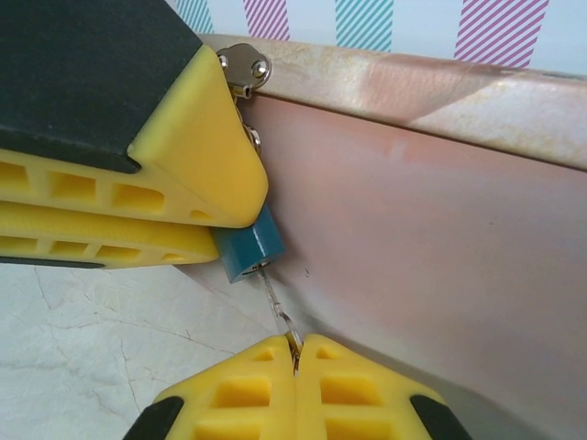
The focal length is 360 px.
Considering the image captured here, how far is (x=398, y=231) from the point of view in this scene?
8.5 centimetres

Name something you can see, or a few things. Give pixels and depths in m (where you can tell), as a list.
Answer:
- key (278, 312)
- tin (413, 229): 0.082 m

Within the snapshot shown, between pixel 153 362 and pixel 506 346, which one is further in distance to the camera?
pixel 153 362

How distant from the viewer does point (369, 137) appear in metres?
0.086

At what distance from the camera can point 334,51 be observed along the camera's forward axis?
8.7 cm

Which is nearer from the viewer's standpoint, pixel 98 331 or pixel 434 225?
pixel 434 225

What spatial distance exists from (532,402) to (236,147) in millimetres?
81

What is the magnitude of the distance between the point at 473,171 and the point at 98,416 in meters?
0.219

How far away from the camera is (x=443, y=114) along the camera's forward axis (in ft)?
0.243

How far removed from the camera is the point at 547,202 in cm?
6.6

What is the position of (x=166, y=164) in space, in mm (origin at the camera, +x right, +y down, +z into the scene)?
(-22, -10, 65)

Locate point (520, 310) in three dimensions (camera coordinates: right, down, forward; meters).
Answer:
(0.045, 0.017, 0.069)

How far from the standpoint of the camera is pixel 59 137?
2.17 inches

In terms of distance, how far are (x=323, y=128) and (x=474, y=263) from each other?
0.048m

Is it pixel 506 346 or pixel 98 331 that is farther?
pixel 98 331

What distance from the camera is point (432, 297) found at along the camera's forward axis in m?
0.080

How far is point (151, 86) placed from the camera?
0.222ft

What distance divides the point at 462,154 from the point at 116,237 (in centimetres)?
8.2
